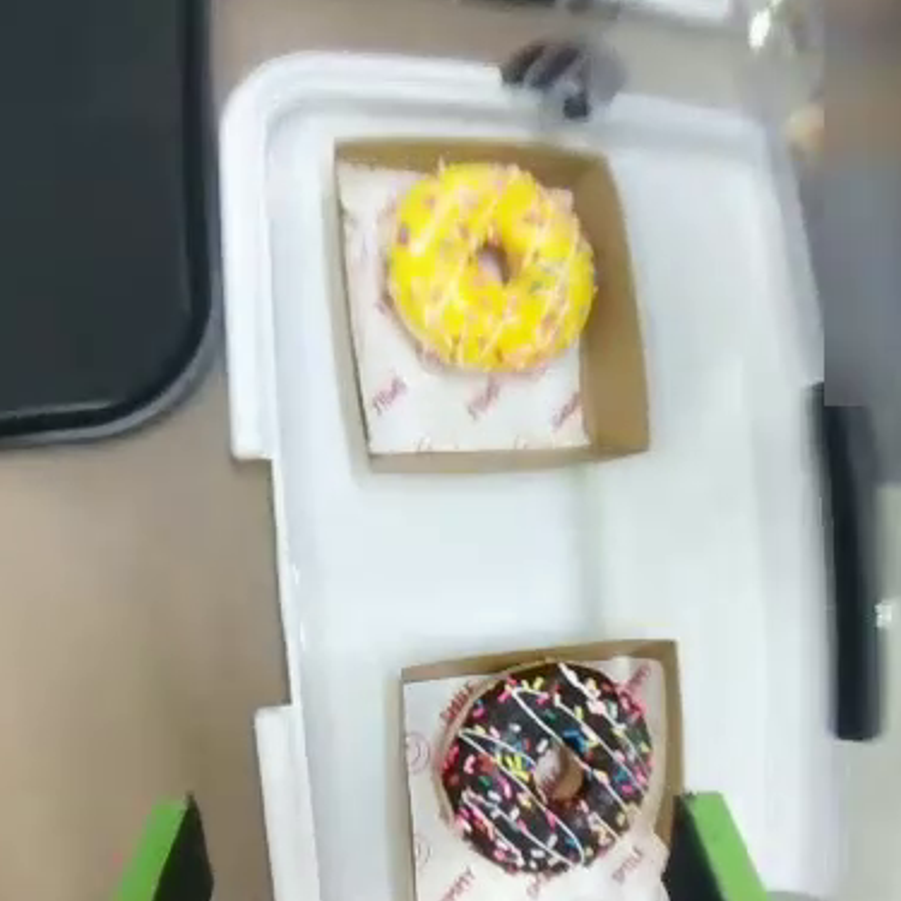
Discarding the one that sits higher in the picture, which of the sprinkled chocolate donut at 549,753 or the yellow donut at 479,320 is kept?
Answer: the sprinkled chocolate donut
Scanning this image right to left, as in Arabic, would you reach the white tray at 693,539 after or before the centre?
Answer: before
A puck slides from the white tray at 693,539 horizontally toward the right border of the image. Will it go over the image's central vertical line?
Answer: no
